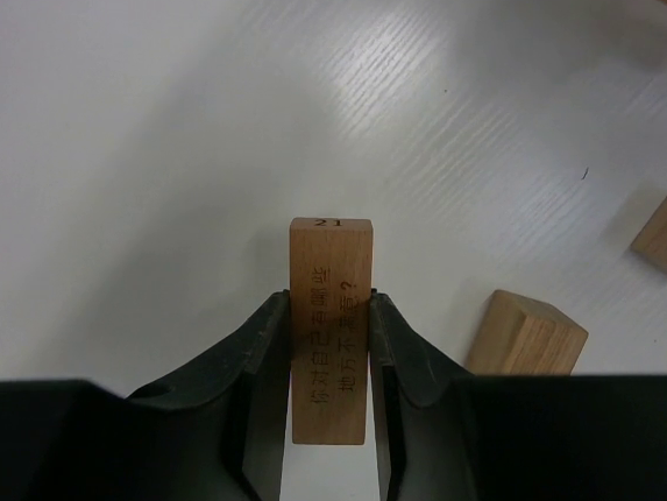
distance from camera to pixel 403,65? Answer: It's about 17.3 cm away.
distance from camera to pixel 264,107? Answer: It's about 17.4 cm away.
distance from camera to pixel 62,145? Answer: It's about 17.3 cm away.
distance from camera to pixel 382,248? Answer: It's about 19.2 cm away.
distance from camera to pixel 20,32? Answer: It's about 16.2 cm away.
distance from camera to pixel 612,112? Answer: It's about 18.3 cm away.
